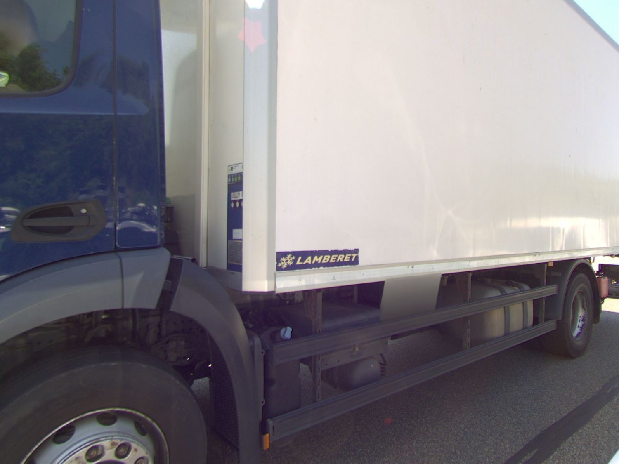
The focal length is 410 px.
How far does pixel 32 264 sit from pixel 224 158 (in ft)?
3.85

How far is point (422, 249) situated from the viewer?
9.15 feet

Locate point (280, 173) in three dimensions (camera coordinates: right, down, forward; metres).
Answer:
(-0.14, -0.27, 2.00)

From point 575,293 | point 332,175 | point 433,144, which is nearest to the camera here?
point 332,175

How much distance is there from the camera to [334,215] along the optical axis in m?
2.27

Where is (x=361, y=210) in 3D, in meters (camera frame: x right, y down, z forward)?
(0.31, -0.13, 2.41)

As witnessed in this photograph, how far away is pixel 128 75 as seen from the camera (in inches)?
68.1

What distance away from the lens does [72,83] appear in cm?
167

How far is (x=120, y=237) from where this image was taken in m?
1.70

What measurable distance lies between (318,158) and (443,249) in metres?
1.30

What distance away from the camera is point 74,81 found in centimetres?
186

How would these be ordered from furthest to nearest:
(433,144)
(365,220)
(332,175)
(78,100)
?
(433,144) > (365,220) > (332,175) > (78,100)

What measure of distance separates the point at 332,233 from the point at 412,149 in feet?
2.92

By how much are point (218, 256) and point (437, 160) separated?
5.41 ft

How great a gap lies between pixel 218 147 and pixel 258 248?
723mm

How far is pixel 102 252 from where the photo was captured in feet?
5.46

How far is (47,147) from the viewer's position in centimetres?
155

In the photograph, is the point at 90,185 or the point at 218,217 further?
the point at 218,217

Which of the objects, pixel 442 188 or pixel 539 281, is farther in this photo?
pixel 539 281

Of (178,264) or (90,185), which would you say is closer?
(90,185)

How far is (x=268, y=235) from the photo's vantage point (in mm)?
2072

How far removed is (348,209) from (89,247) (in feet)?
4.25

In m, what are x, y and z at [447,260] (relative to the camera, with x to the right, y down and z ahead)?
(0.98, 0.19, 2.90)
